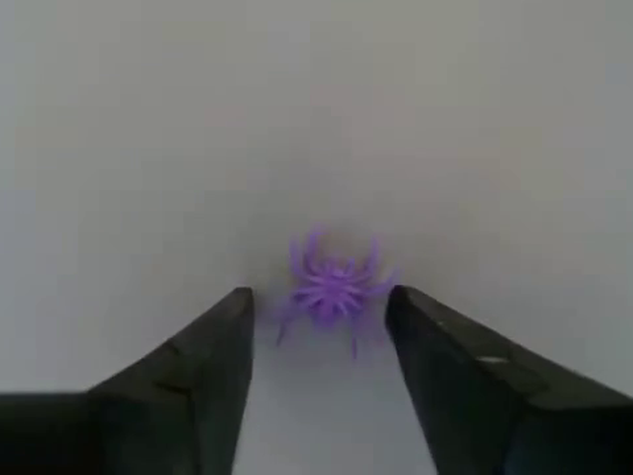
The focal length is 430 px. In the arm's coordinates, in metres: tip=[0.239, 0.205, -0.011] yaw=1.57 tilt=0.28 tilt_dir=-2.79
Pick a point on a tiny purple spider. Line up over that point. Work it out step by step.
Tiny purple spider: pixel (336, 289)
Going straight down, the gripper lands at: (329, 310)
Gap right in the image ≈ 0.001 m
Gap up in the image ≈ 0.006 m
Image right, in the arm's axes = (cos(yaw), sin(yaw)) = (cos(1.57), sin(1.57)) = (0.001, 1.000)
Image up, in the arm's axes = (-sin(yaw), cos(yaw)) = (-1.000, 0.001)
Move = gap right × image right + gap up × image up = 0.001 × (0.001, 1.000) + 0.006 × (-1.000, 0.001) = (-0.006, 0.001) m
New position = tip + move = (0.239, 0.205) + (-0.006, 0.001) = (0.233, 0.206) m
Distance to move = √((-0.006)² + 0.001²) = 0.006 m
Lined up before moving (within 0.02 m)? 0.006 < 0.02, so yes
